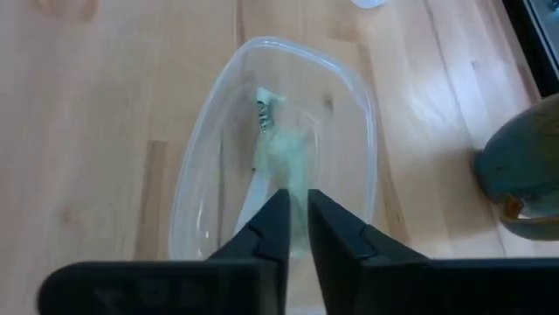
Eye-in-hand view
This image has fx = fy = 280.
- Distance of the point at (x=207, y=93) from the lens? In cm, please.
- 19.8 cm
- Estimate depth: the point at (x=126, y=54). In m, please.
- 0.189 m
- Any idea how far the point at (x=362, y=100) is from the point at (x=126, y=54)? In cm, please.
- 18.0 cm
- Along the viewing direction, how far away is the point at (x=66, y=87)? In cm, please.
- 17.0 cm
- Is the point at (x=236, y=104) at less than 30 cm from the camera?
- yes
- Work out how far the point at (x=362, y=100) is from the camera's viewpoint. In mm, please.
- 239 mm
